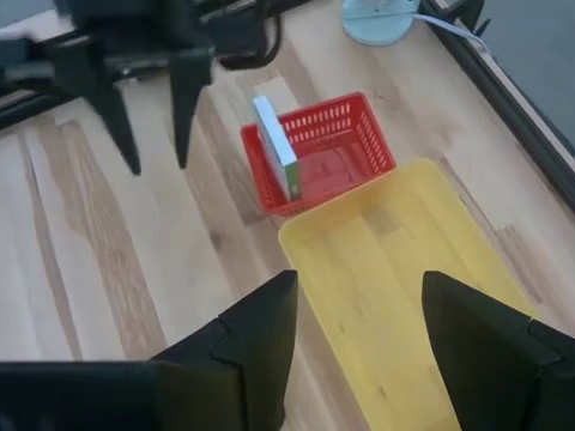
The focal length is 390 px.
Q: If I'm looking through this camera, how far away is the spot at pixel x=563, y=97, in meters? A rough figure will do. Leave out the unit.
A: 1.42
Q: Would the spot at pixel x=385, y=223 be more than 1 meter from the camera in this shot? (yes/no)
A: No.
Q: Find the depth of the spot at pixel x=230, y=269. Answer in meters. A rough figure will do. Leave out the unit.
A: 0.46
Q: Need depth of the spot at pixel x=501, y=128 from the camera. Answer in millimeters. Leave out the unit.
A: 478
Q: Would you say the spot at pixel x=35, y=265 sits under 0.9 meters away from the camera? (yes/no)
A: Yes.
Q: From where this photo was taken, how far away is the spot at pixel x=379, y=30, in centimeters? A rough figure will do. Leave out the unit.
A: 54
